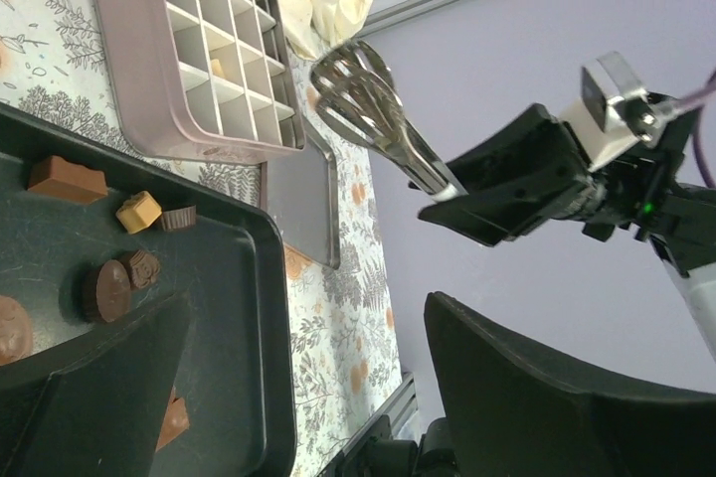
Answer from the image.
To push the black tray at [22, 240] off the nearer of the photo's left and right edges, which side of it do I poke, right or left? right
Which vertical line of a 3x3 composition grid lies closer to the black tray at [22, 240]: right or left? left
